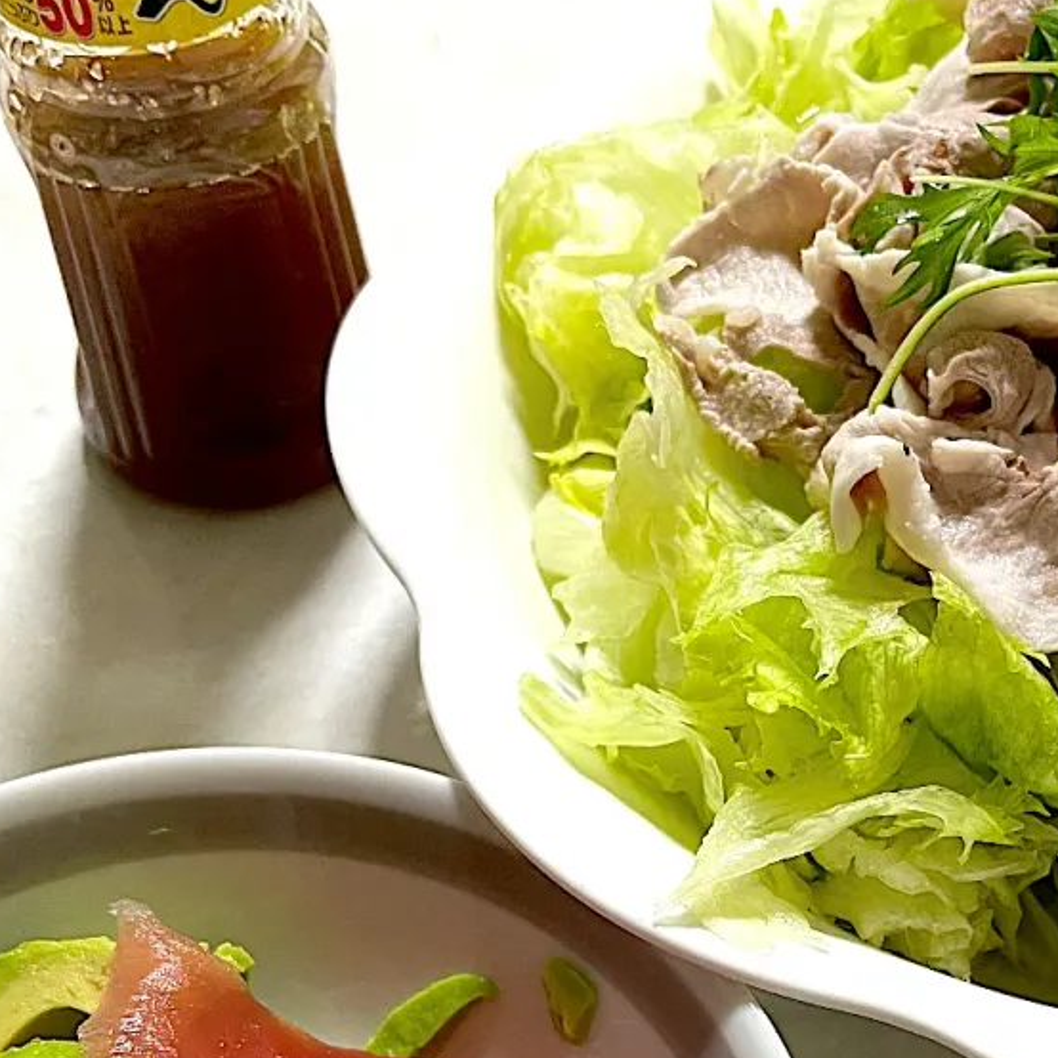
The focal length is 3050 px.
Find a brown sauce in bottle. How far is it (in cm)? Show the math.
Position in the image: (199, 251)
Endpoints: (170, 56), (233, 505)
Apparent size = sqrt((233 - 170)**2 + (505 - 56)**2) = 453 px
Real size ~ 8.5 cm
Distance = focal length * real size / apparent size = 3050 * 8.5 / 453 = 57.2 cm
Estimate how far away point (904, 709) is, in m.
0.501
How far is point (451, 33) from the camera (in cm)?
73.2
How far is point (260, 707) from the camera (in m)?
0.574
